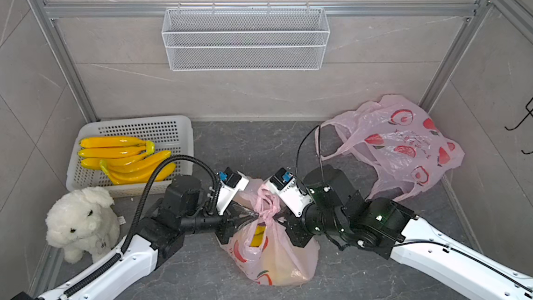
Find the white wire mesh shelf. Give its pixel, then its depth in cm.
(202, 46), 101.2 cm
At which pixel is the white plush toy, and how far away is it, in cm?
(82, 222), 77.7 cm
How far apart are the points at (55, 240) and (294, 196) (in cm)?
53.8
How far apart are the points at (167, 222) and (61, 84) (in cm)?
70.9
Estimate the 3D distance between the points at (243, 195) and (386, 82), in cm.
68.4
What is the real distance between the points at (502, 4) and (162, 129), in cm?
99.2
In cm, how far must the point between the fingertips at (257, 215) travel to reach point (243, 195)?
6.5
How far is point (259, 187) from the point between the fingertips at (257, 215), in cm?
10.4
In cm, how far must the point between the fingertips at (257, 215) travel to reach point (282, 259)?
11.5
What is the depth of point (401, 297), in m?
0.85
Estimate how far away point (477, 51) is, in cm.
98.0
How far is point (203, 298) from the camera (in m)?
0.84
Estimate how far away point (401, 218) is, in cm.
51.7
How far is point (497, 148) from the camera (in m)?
0.92
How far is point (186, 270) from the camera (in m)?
0.89
